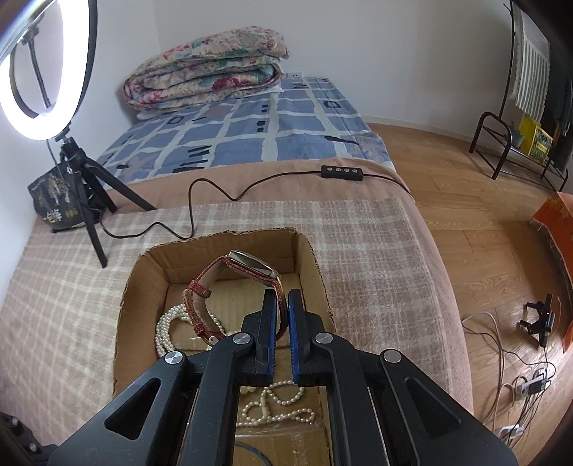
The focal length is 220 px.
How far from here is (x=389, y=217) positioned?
0.881 feet

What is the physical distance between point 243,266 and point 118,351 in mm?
139

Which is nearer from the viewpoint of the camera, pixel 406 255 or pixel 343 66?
pixel 406 255

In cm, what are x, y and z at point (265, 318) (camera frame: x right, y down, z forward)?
(-0.7, 3.5, 9.2)

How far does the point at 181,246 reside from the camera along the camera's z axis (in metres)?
0.20

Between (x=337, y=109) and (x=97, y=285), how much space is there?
30.42 inches

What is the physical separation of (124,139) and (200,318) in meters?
0.97

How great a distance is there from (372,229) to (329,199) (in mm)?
77

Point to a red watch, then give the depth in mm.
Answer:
(229, 283), 227 mm

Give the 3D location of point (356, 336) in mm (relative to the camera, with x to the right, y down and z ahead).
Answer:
(69, 91, 182)

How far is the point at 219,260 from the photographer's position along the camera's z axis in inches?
4.77

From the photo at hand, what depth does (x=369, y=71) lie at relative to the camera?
0.99m

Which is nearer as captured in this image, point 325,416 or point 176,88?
point 325,416

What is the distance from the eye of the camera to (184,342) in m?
0.18

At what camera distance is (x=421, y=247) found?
243mm

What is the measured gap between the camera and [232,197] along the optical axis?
0.32 metres

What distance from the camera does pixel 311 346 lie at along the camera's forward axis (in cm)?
7.5

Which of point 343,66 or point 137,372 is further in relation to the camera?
point 343,66
